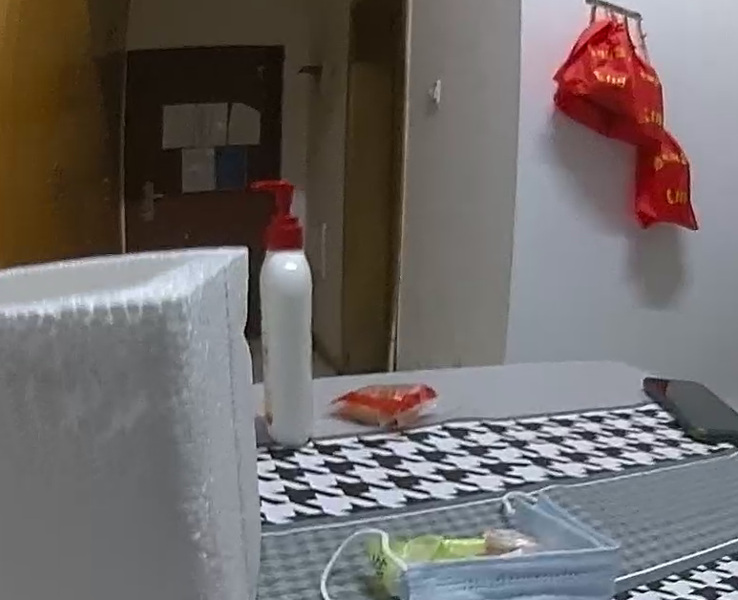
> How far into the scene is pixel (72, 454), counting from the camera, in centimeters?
12.0 cm
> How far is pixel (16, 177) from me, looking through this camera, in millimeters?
1360 mm
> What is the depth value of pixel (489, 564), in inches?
8.7 in
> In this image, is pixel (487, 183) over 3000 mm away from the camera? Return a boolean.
false
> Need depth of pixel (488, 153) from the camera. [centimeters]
161.1 cm
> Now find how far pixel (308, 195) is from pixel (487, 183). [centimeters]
237.2 cm
